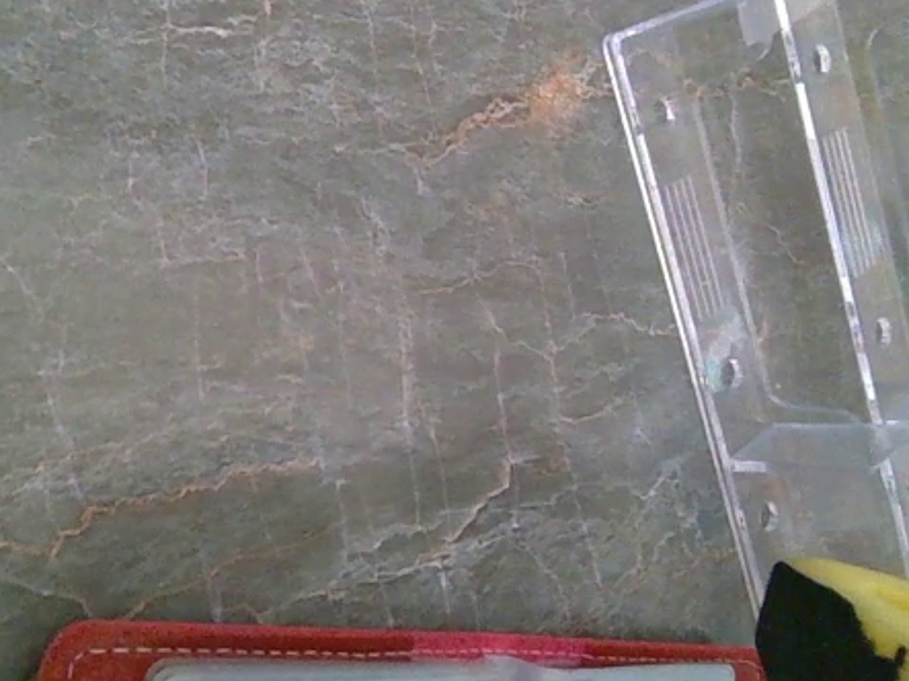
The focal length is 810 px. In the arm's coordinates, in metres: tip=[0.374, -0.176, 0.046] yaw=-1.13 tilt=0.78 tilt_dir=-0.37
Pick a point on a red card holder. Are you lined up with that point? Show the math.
Red card holder: at (99, 661)
Going straight down, the gripper lands at: (237, 548)
Gap right in the picture: about -0.022 m
Gap up in the picture: about -0.011 m
Picture right, in the arm's axes = (cos(yaw), sin(yaw)) = (cos(-1.13), sin(-1.13)) = (0.427, -0.904)
Picture up, in the arm's axes = (-sin(yaw), cos(yaw)) = (0.904, 0.427)
Move = gap right * picture right + gap up * picture up = -0.022 * (0.427, -0.904) + (-0.011) * (0.904, 0.427) = (-0.019, 0.015) m
New position = tip + move = (0.374, -0.176) + (-0.019, 0.015) = (0.355, -0.161) m
Distance to move = sqrt((-0.019)^2 + 0.015^2) = 0.024 m
Lined up (within 0.02 m)? 0.024 >= 0.02, so no
